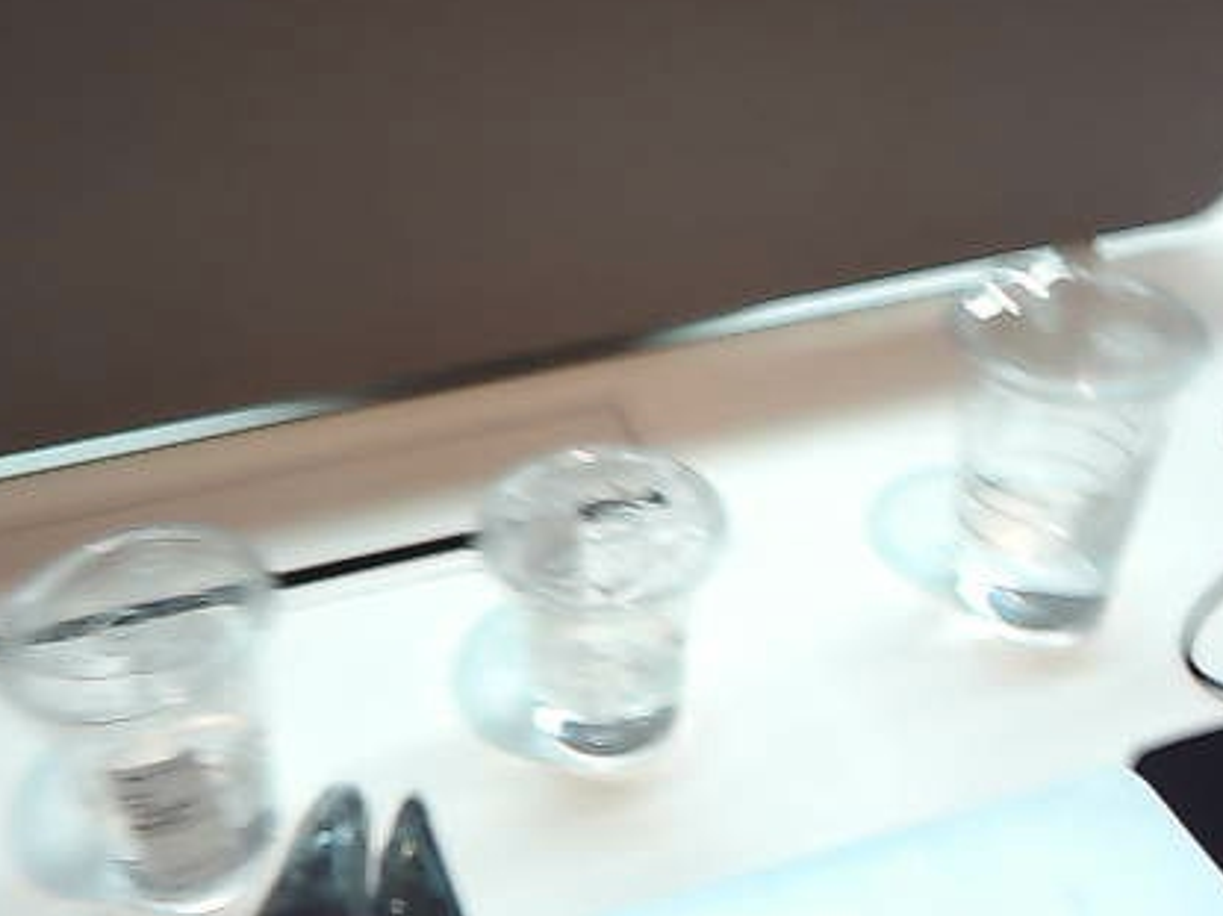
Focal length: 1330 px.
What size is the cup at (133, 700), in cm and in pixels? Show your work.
Real size ≈ 14.3 cm
Opposite edges: (131, 531), (136, 908)
Size in pixels = √((136 − 131)² + (908 − 531)²) = 377 px
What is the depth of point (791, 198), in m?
0.752
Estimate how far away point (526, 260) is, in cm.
73.4
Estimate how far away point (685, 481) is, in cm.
52.8
